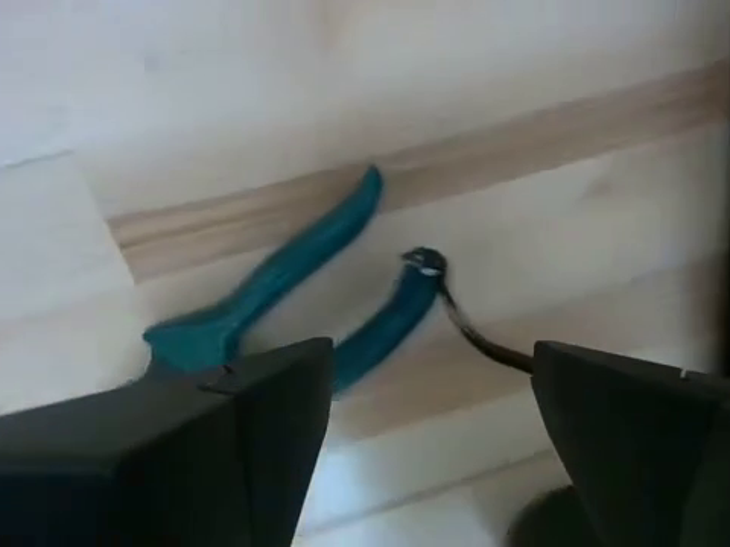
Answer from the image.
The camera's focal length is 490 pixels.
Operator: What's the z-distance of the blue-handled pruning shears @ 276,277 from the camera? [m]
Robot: Estimated at 0.140 m.
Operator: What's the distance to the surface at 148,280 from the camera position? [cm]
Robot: I'd estimate 14.3 cm.
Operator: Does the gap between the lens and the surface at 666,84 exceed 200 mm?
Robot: no
